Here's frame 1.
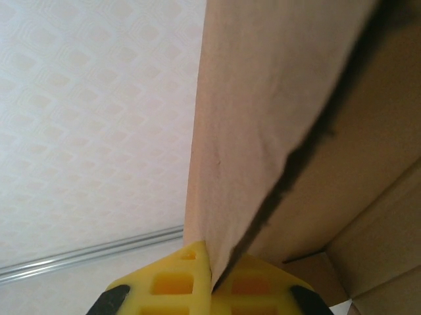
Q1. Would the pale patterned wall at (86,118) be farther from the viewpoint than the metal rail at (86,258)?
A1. nope

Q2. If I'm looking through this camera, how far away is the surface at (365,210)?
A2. Roughly 21.2 centimetres.

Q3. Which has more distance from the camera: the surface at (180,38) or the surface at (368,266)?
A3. The surface at (180,38) is further away.

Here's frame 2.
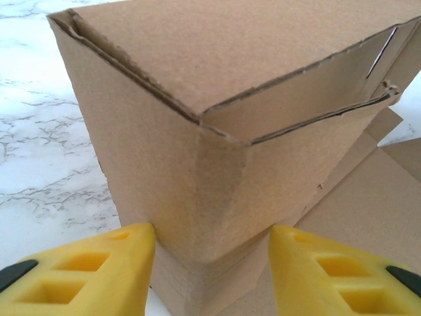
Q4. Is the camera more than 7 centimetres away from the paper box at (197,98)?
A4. nope

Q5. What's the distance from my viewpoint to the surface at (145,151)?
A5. I'd estimate 6.6 centimetres.

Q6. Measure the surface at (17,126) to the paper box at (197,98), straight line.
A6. About 22.9 centimetres.

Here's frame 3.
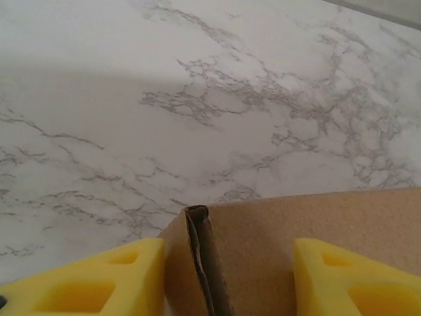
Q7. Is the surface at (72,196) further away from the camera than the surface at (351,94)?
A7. nope

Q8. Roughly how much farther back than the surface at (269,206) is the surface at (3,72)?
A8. By about 14.0 centimetres.

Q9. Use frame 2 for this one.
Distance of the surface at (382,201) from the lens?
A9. About 24.6 centimetres.

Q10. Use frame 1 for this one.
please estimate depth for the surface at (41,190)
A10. The surface at (41,190) sits about 53.3 centimetres away.

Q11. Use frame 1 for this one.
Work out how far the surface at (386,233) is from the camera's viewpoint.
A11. Looks like 19.6 centimetres.

